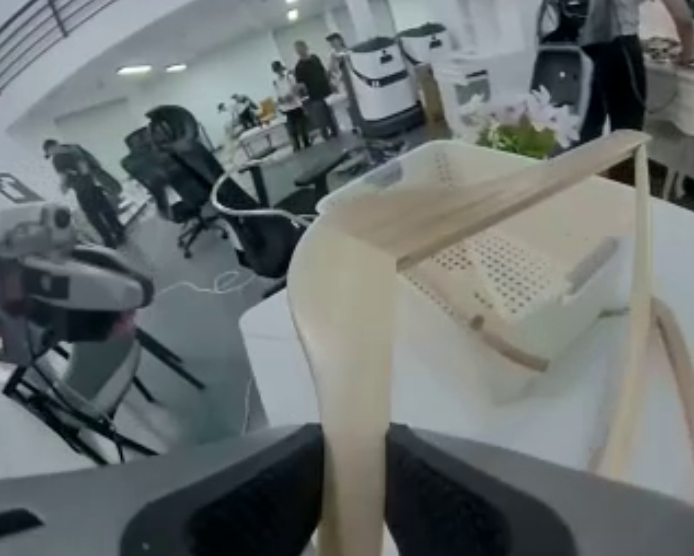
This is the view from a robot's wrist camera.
**Question:** Which is closest to the camera between the spot at (134, 75) and the spot at (222, 261)?
**Answer:** spot at (222, 261)

**Question:** Which is closest to the camera between the spot at (546, 276) and the spot at (169, 320)?
**Answer:** spot at (546, 276)

**Question:** I'd like the distance from the camera to the spot at (123, 90). Measure in meters. Number only.
**Answer:** 3.74

**Question:** How much distance separates the camera from the spot at (338, 117) (meters)? Number only.
**Answer:** 4.04

